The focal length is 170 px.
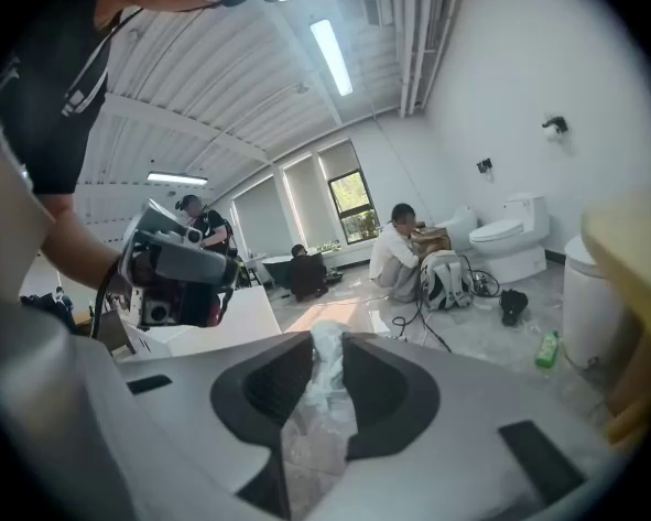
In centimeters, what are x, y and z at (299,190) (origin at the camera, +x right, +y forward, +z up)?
(-56.9, 335.8, 150.5)

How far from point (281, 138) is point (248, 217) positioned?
6.732 ft

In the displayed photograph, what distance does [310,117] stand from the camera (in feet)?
7.49

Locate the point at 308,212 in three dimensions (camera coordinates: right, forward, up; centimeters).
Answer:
(-34.9, 340.0, 101.8)

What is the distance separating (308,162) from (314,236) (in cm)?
157.5

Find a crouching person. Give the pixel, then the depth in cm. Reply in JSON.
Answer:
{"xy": [398, 251], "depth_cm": 133.6}

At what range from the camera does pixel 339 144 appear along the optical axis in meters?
2.90

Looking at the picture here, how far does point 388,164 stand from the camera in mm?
2569

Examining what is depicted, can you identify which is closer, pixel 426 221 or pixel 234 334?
pixel 234 334

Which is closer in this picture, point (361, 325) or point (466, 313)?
point (466, 313)

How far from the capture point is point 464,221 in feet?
5.94

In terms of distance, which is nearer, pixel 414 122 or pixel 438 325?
pixel 438 325

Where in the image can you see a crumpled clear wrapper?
(326, 390)

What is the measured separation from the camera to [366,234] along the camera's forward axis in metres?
3.23

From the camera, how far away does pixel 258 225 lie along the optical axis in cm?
379.3

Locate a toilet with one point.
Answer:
(502, 240)

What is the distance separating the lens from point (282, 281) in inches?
117.79

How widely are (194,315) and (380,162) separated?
3251mm

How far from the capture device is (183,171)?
92.73 inches

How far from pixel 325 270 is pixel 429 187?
2.23 meters
